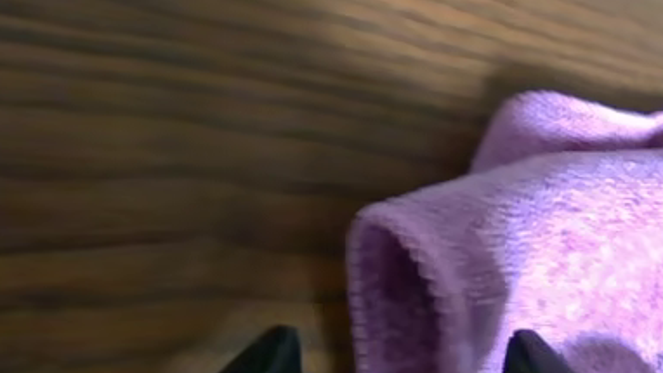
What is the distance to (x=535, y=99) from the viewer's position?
146 mm

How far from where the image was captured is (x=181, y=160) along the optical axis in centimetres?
10.9

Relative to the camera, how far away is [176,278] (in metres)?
0.108

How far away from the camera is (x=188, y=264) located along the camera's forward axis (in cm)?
10.9

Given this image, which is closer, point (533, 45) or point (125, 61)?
point (125, 61)

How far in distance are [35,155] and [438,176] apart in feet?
0.278

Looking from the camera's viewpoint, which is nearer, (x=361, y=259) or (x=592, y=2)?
(x=361, y=259)

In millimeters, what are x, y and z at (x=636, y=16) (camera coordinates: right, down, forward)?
(105, -59, 181)

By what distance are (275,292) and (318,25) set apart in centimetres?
5.7

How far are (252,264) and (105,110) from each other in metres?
0.039

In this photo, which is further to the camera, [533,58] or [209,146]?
[533,58]

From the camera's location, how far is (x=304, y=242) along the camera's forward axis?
121mm

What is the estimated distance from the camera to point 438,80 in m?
0.138

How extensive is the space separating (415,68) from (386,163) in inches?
0.98

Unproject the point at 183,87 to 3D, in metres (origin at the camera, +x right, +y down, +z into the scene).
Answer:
(-0.027, -0.019, 0.109)

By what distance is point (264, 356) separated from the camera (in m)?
0.082

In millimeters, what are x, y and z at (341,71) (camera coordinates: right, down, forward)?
(2, -25, 125)

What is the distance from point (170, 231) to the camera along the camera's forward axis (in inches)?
4.24

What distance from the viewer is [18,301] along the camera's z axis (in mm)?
97

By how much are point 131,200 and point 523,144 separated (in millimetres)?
95

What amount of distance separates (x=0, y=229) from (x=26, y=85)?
2.3 centimetres
